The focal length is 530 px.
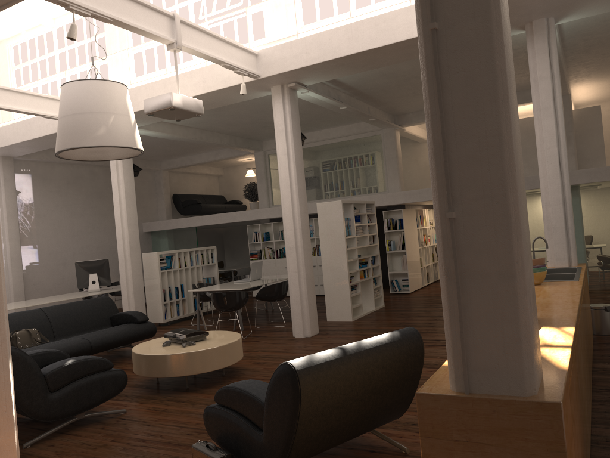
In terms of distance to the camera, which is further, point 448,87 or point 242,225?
point 242,225

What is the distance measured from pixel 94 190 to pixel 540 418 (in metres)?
17.9

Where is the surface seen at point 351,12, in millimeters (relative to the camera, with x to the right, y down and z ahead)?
(798, -3686, 9016)

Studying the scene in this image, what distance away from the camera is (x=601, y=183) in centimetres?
1297

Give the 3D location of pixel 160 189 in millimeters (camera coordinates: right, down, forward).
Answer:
(-5640, -1523, 20627)

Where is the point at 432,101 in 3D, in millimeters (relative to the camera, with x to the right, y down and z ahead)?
(645, -645, 2681)

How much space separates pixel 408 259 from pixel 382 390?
11509 millimetres

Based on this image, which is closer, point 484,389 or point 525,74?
point 484,389

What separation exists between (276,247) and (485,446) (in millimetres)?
15271

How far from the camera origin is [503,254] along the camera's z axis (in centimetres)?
254

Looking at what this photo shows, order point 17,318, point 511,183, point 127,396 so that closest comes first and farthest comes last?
point 511,183, point 127,396, point 17,318

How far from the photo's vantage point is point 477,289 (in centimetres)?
261

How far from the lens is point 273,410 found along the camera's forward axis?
391 centimetres

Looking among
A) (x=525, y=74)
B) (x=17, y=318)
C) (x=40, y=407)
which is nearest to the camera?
(x=40, y=407)

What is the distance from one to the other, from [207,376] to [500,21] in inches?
269

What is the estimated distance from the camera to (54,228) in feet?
54.8

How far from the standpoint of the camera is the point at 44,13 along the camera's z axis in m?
13.8

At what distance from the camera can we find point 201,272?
14.8m

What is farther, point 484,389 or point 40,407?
point 40,407

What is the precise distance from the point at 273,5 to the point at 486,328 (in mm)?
9782

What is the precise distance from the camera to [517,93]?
1427 cm

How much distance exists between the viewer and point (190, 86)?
418 inches

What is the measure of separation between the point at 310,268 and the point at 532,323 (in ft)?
26.4
